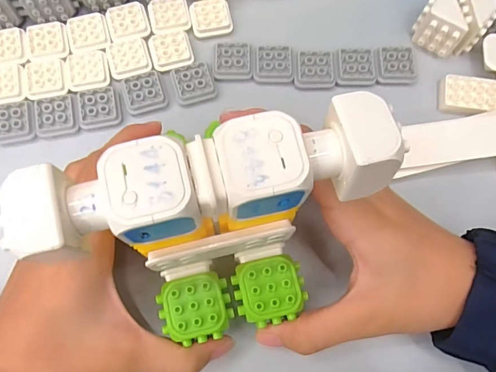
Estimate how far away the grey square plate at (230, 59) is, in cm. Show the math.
Edge pixels: (213, 62), (251, 62)
Real size: about 2.6 cm
Size in pixels = 251 - 213 = 38 px
Focal length: about 400 px
Distance from the camera = focal length * real size / size in pixels = 400 * 2.6 / 38 = 27.4 cm
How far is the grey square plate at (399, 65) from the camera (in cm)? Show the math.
Edge pixels: (377, 65), (415, 65)
Real size: about 2.6 cm
Size in pixels = 415 - 377 = 38 px
Distance from the camera = focal length * real size / size in pixels = 400 * 2.6 / 38 = 27.4 cm
